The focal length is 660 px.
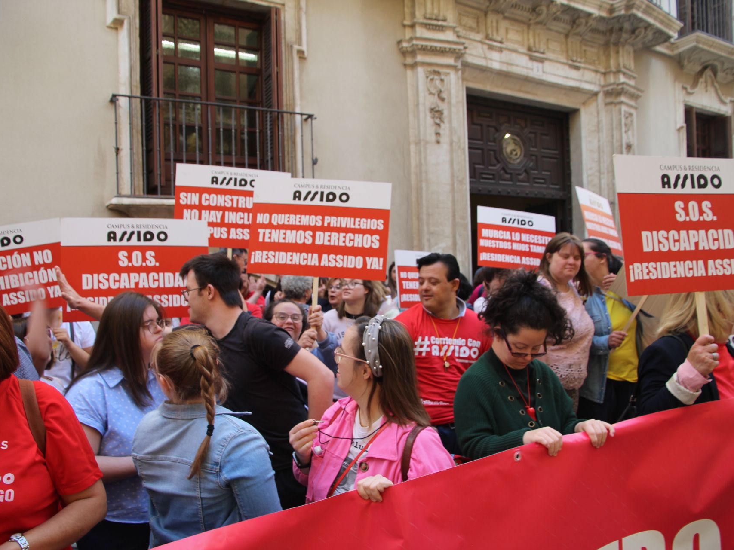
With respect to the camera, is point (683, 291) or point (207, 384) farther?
point (683, 291)

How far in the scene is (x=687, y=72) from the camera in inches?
522

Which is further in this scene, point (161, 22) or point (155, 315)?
point (161, 22)

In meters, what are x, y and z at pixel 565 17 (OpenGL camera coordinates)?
(3.21, 4.17, -10.80)

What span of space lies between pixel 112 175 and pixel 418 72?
436cm

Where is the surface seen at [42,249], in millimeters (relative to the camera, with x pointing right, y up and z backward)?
(-1952, 151, -3978)

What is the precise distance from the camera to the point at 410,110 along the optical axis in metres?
9.27

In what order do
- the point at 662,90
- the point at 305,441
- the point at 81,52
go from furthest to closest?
the point at 662,90 > the point at 81,52 > the point at 305,441

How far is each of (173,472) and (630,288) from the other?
1.99m

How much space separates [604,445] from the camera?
2.38 m

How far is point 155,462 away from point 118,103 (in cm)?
605

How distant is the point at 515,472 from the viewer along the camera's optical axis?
2.18 meters

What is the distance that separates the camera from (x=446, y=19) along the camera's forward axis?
940 centimetres

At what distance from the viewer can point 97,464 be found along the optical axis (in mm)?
2191

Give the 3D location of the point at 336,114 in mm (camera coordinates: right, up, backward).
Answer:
(-404, 2114, -8769)

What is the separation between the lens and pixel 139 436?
220 cm

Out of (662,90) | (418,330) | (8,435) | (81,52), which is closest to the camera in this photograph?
(8,435)

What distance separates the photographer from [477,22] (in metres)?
9.96

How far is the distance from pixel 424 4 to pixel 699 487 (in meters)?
8.14

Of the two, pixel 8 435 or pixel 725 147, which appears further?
pixel 725 147

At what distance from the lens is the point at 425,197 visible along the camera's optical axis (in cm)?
914

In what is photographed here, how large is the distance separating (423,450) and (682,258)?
155cm

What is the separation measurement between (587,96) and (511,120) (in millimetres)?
1607
